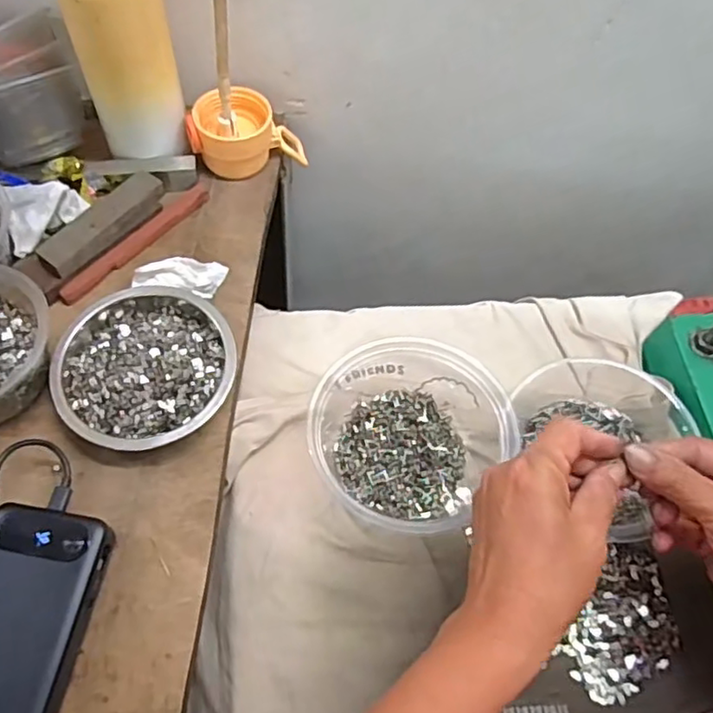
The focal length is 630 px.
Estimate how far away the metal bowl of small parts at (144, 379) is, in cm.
44.5
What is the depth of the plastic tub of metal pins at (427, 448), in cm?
43.8
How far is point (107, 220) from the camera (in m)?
0.487
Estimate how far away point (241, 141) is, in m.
0.517
